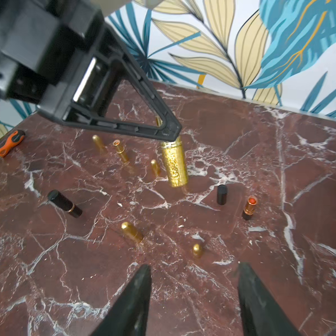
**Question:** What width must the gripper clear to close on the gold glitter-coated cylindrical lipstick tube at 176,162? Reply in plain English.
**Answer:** The gold glitter-coated cylindrical lipstick tube at 176,162: about 1.8cm.

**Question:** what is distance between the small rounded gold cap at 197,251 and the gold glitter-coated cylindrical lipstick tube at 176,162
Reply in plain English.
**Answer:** 20.5cm or so.

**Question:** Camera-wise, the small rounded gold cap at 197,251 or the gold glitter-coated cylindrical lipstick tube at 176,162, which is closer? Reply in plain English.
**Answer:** The gold glitter-coated cylindrical lipstick tube, by the look of it.

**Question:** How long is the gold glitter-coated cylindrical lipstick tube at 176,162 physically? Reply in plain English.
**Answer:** It comes to about 4.0cm.

